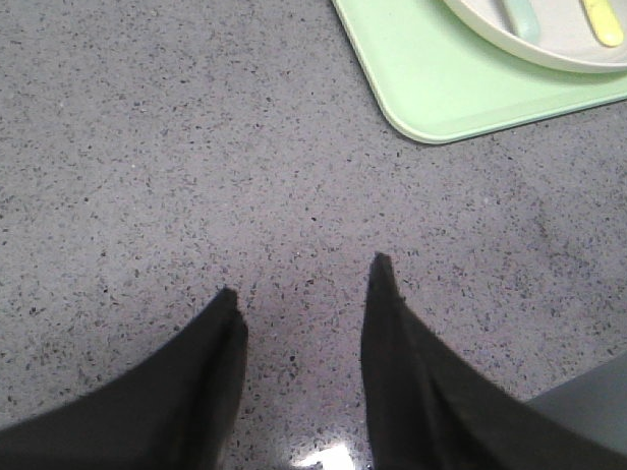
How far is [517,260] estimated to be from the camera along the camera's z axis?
0.984ft

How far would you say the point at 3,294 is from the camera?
0.811ft

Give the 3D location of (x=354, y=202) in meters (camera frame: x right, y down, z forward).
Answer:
(0.025, -0.019, 0.298)

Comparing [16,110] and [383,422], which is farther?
[16,110]

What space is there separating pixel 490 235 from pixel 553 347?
0.232 ft

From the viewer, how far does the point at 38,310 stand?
247 mm

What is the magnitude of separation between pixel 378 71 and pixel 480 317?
172mm

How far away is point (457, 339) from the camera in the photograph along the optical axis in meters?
0.28

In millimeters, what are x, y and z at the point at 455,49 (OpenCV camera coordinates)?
(101, -133, 352)

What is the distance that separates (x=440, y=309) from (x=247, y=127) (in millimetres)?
157

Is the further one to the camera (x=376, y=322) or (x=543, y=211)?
(x=543, y=211)

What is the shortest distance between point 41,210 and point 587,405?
1.007 feet

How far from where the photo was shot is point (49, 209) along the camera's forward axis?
0.27 metres

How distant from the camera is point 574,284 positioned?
0.985 feet

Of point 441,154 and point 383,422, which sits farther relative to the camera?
point 441,154

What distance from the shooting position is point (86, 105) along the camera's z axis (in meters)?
0.29

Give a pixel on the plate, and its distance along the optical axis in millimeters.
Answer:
[488, 23], 327 millimeters

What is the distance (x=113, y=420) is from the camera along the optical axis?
0.07m
